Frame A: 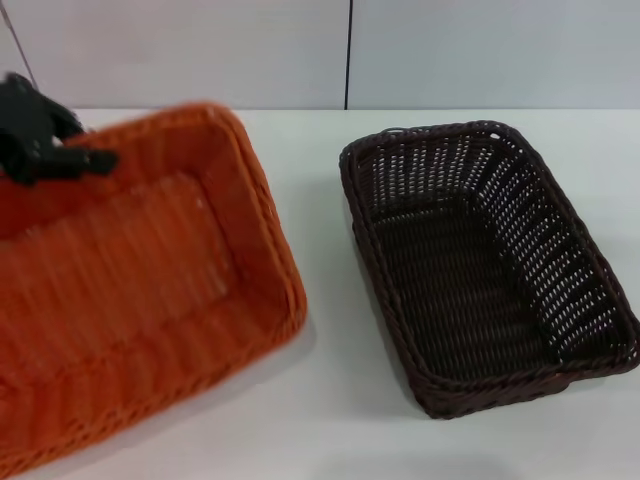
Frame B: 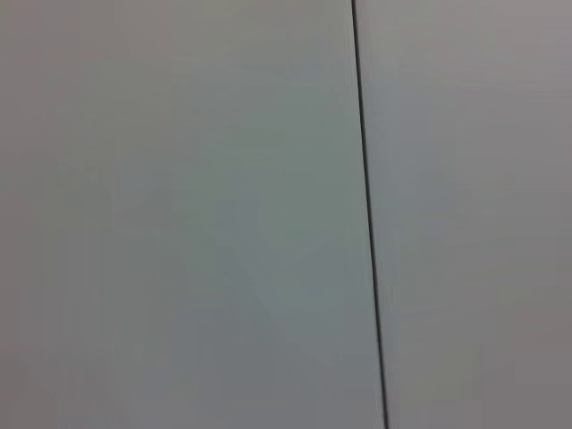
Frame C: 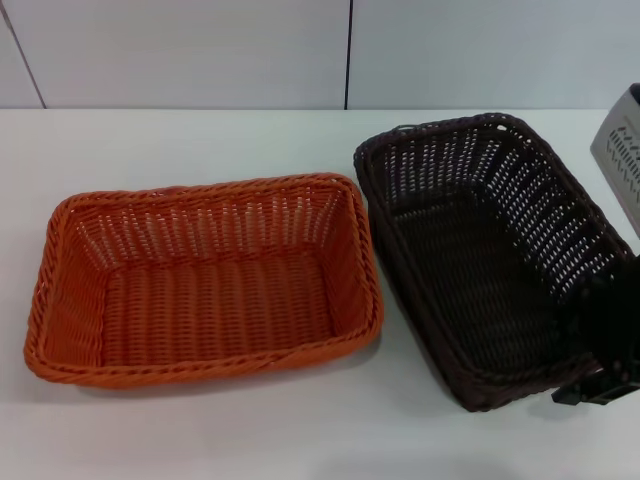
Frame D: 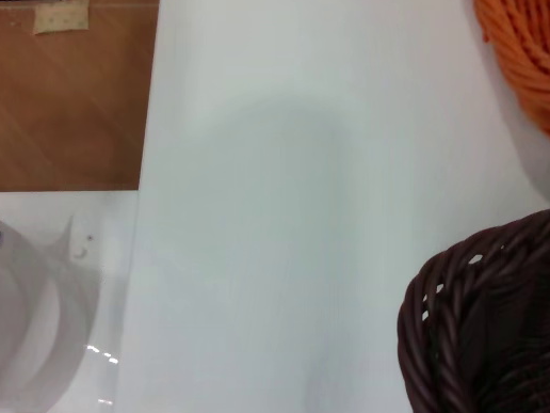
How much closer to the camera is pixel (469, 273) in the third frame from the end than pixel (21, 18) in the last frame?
0.895 metres.
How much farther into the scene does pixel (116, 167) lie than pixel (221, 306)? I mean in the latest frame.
0.870 metres.
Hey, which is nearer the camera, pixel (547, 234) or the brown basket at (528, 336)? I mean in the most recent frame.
Pixel (547, 234).
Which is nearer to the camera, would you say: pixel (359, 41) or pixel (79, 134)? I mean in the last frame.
Pixel (359, 41).
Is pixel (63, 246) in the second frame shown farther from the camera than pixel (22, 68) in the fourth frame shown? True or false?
False.
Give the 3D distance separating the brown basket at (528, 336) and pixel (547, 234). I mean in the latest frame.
0.103 metres.
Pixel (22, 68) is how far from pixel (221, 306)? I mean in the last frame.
1.116 metres.
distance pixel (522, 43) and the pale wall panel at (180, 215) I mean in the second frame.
0.308 metres.
